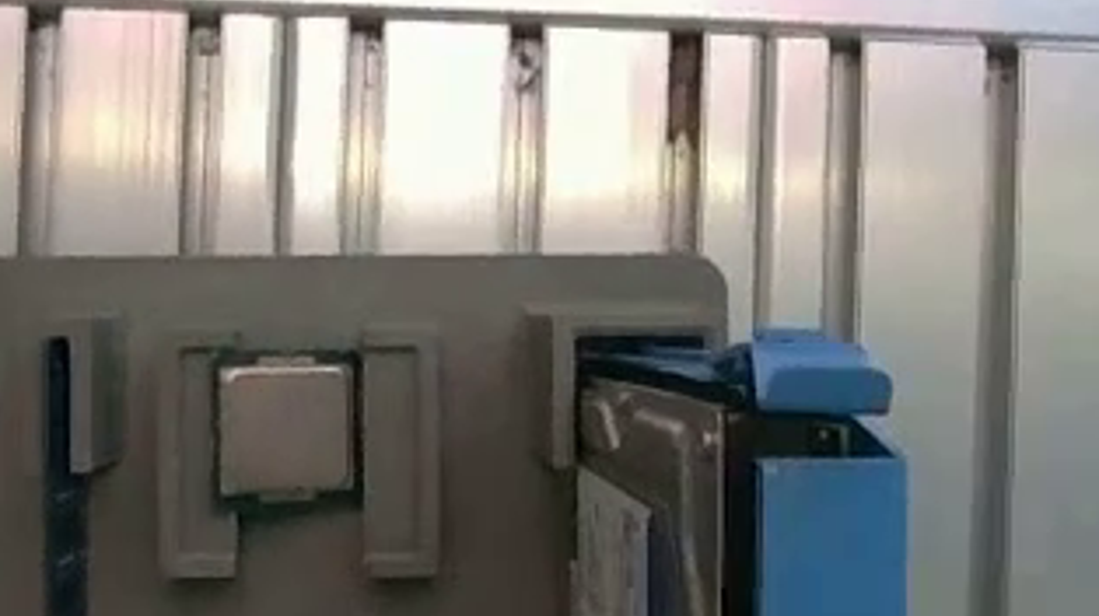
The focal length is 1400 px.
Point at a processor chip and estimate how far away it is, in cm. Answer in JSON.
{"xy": [285, 432], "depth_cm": 32.4}
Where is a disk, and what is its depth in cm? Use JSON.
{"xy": [649, 614], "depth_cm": 22.8}
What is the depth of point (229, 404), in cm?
32.2
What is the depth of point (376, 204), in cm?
34.5
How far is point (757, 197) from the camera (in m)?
0.348
